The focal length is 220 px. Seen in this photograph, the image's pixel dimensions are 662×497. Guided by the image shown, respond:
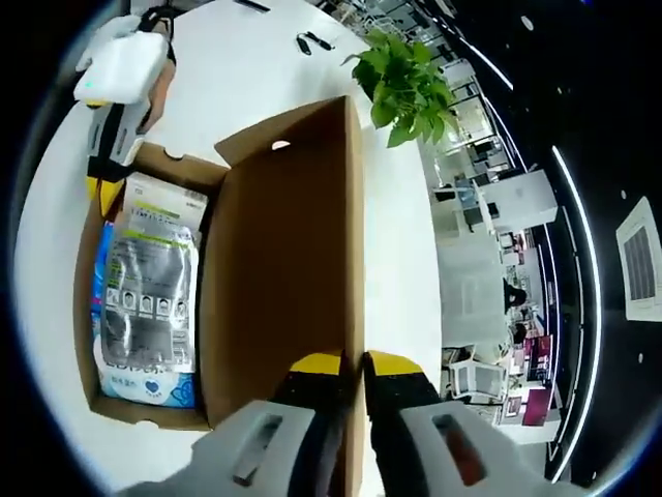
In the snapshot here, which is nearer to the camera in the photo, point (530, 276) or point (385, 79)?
point (385, 79)

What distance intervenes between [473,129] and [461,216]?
10.423 feet

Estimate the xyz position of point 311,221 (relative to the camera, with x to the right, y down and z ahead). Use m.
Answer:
(-0.025, -0.023, 0.160)

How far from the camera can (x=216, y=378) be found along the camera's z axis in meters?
0.15

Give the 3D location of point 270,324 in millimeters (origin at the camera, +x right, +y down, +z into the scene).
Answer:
(-55, 53, 148)

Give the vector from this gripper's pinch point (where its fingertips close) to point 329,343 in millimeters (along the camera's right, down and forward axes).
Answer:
(-21, 2, 2)

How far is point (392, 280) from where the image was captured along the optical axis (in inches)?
21.88

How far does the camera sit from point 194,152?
26.0 centimetres

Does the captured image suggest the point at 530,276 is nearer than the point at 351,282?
No

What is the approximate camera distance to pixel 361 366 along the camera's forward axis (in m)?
0.10

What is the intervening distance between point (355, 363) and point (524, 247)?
6.00 metres

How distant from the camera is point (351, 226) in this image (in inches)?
4.71

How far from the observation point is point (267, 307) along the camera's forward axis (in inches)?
6.03

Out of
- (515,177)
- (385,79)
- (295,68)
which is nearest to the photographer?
(385,79)

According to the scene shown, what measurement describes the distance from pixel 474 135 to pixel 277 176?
6545 millimetres

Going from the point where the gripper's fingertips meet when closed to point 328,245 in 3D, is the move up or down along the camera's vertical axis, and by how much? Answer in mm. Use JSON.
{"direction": "up", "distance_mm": 60}

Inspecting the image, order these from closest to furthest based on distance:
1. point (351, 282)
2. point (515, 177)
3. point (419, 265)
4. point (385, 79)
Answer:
point (351, 282), point (385, 79), point (419, 265), point (515, 177)

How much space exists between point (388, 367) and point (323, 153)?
0.548 feet

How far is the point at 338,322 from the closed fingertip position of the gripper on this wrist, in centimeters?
2.0

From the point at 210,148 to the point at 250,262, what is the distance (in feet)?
0.84

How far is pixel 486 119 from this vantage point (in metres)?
4.25

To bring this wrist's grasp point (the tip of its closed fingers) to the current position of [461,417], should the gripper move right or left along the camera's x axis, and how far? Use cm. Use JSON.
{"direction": "right", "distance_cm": 2.6}

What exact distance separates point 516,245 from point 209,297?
19.788 ft

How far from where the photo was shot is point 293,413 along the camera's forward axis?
0.06 metres

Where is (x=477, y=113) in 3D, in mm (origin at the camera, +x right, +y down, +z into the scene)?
(3707, -3897, 4372)

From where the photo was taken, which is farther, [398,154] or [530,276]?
[530,276]

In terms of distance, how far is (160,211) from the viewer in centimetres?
18.7
